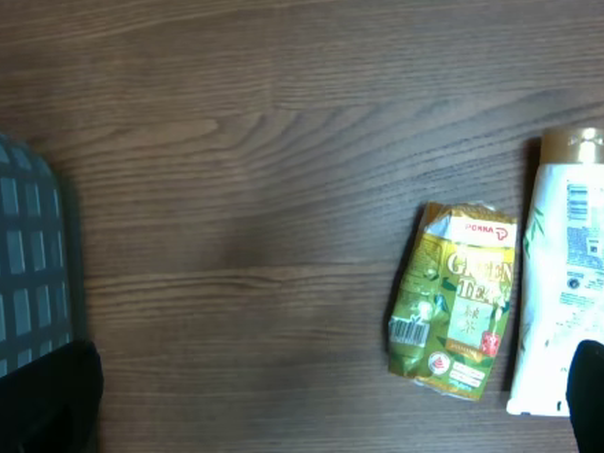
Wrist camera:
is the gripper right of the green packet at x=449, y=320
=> Nope.
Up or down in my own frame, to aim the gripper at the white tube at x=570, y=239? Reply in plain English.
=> Move down.
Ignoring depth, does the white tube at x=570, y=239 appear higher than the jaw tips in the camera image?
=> Yep.
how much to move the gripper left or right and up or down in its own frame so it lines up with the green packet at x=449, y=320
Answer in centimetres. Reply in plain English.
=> Go 8.5 centimetres right and 13.5 centimetres down.
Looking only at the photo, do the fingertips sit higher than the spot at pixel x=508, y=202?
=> Nope.
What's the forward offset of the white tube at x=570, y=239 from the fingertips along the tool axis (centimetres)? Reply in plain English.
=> 19.4 centimetres forward.
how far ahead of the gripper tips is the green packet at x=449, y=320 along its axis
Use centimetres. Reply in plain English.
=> Approximately 17.4 centimetres.
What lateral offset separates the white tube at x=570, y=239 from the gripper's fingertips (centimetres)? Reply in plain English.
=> Just about 16.7 centimetres right.
